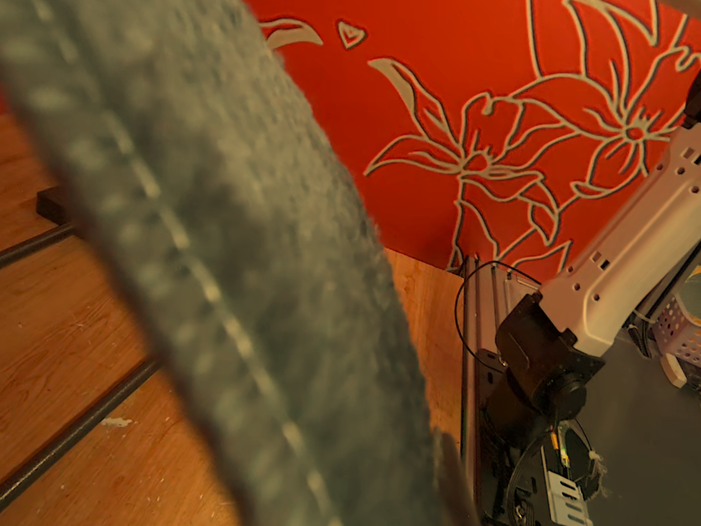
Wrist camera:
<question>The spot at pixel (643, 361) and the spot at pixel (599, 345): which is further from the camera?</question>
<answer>The spot at pixel (643, 361)</answer>
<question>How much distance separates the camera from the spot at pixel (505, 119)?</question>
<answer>610 millimeters</answer>
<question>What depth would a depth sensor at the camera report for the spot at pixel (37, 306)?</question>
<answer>446 millimeters</answer>
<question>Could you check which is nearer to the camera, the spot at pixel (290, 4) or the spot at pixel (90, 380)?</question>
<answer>The spot at pixel (90, 380)</answer>
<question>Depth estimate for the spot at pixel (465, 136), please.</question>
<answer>638 millimeters</answer>
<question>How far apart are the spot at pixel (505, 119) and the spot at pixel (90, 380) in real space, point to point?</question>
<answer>566 millimeters</answer>
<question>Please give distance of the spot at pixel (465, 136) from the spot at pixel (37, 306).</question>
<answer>543 millimeters</answer>
